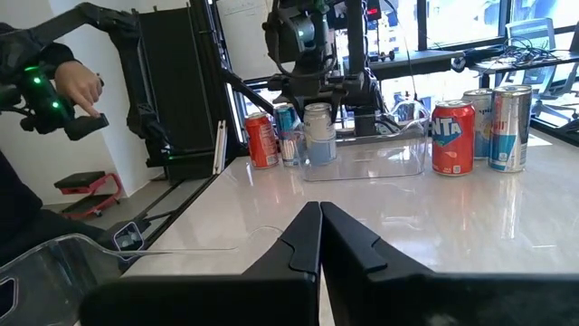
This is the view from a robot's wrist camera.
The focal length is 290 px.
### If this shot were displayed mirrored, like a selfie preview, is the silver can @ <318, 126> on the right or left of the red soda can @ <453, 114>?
right

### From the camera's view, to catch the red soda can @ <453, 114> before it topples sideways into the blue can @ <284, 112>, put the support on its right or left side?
left

